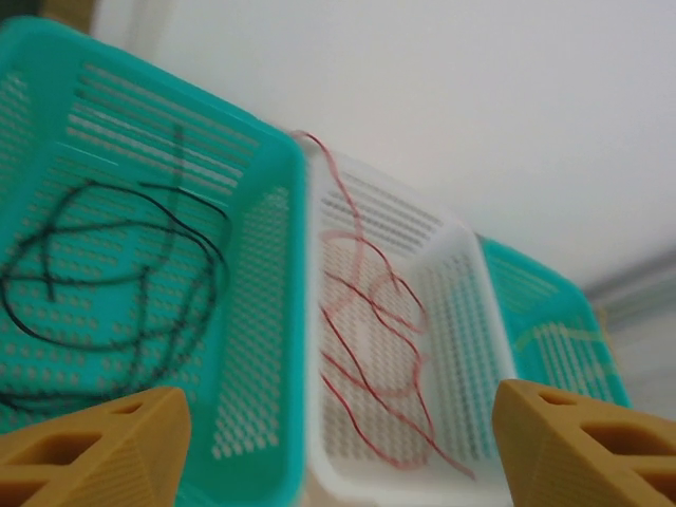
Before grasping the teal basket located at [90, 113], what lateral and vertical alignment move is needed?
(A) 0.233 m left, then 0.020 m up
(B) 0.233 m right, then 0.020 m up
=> (A) 0.233 m left, then 0.020 m up
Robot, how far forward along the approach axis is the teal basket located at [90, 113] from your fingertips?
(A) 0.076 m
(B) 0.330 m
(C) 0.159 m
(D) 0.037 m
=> (B) 0.330 m
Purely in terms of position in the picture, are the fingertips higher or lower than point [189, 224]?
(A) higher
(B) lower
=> (B) lower
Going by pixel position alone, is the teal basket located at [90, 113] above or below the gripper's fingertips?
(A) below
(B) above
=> (B) above
